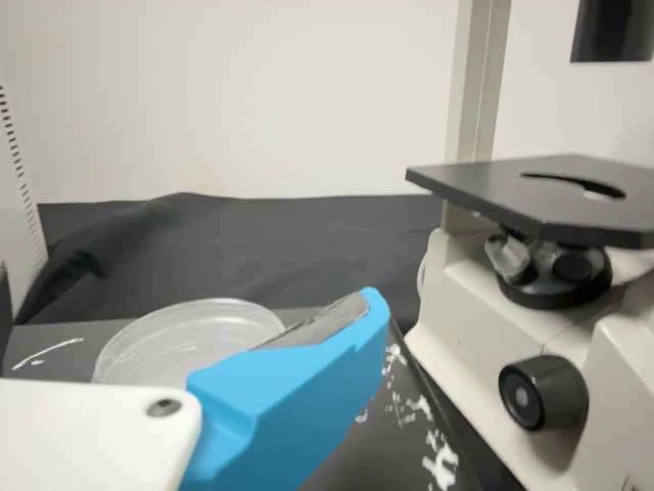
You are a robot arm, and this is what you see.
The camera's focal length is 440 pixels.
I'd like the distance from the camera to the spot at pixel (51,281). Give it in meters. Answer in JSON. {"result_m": 0.549}
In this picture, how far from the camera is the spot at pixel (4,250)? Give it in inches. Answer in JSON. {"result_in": 19.4}
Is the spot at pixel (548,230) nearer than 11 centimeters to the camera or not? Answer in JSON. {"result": false}
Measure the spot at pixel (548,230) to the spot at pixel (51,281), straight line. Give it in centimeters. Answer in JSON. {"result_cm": 55.3}
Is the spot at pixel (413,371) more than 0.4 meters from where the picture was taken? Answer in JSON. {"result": false}
